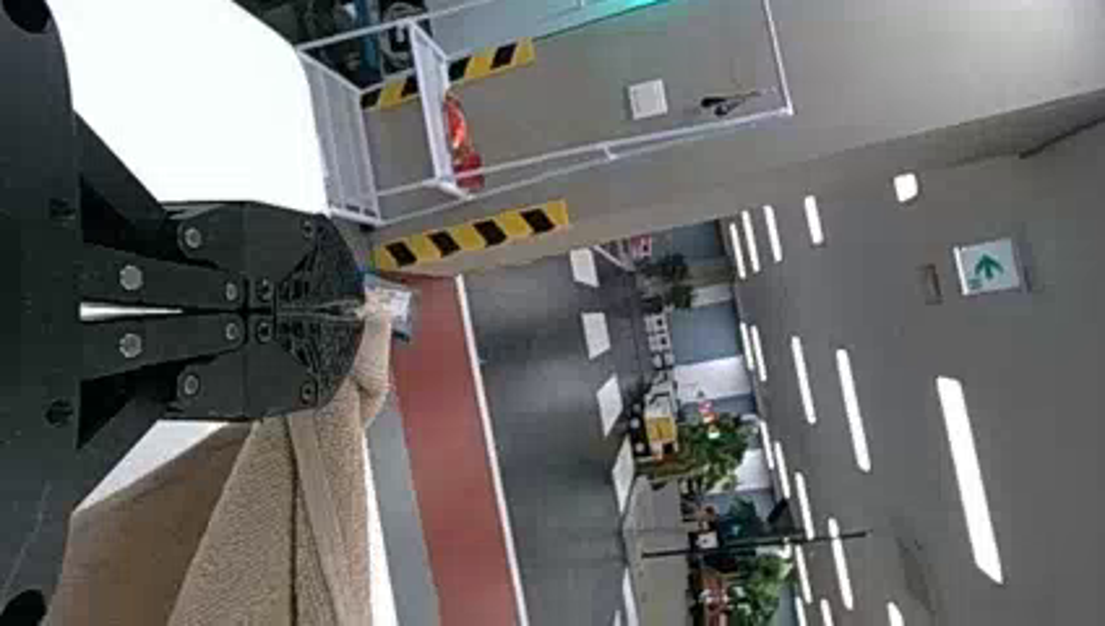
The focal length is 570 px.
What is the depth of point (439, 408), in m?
2.596
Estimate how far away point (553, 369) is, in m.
4.876
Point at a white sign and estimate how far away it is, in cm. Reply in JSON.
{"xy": [989, 267], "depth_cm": 254.7}
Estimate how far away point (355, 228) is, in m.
2.143
